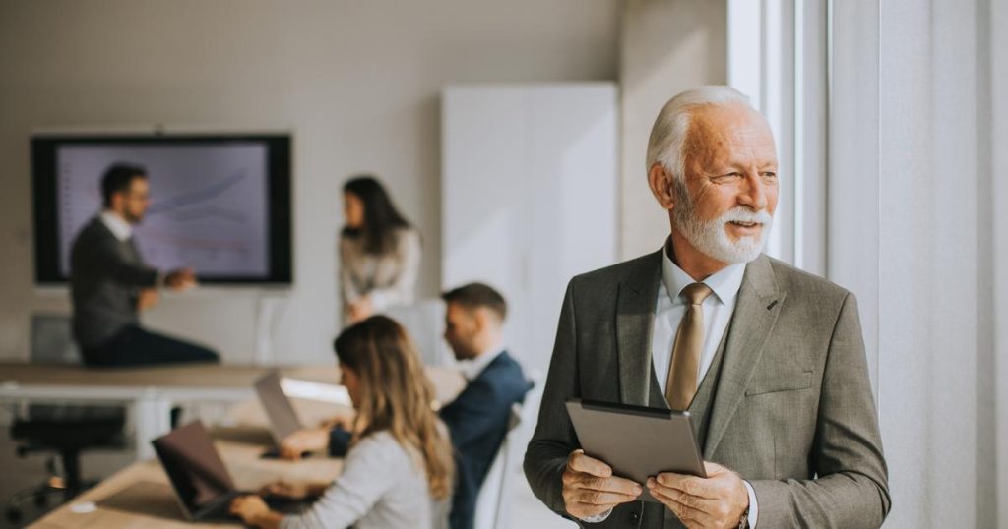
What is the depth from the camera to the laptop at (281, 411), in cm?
323.5
